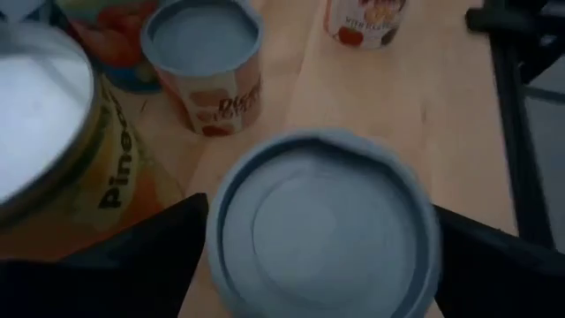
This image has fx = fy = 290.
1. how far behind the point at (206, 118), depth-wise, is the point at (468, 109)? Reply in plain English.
4.2 centimetres behind.
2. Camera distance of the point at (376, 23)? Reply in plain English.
I'd estimate 21.1 centimetres.
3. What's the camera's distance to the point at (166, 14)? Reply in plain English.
Roughly 16.0 centimetres.
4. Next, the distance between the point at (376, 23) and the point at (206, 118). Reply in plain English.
The distance is about 14.5 centimetres.
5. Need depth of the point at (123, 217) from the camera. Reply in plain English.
10.2 centimetres from the camera.
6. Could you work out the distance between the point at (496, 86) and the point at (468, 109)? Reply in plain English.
The distance is about 3.8 centimetres.
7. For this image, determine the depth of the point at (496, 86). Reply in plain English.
I'd say 22.3 centimetres.
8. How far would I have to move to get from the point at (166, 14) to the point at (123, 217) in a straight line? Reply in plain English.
It's about 11.8 centimetres.
